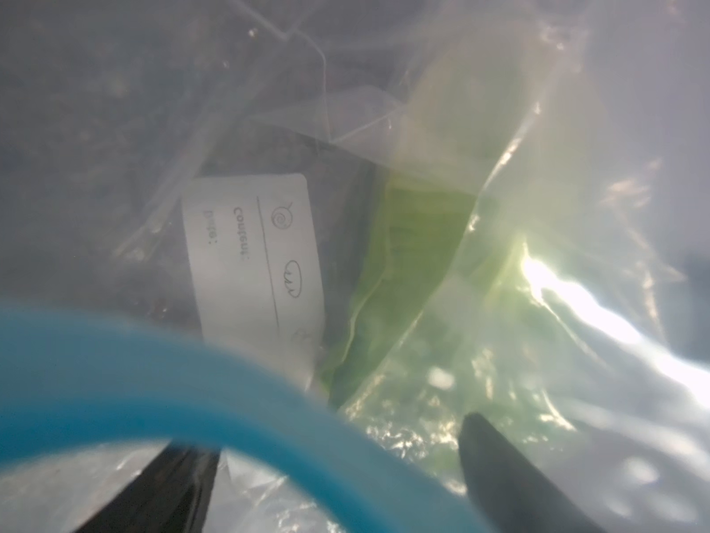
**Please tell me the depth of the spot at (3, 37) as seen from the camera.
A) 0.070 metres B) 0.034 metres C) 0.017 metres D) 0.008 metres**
A

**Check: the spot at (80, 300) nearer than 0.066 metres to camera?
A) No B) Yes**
A

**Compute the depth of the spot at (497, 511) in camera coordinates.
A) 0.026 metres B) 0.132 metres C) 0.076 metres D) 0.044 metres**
C

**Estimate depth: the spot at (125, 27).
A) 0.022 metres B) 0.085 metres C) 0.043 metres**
B

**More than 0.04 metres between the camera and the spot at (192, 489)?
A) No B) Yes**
B

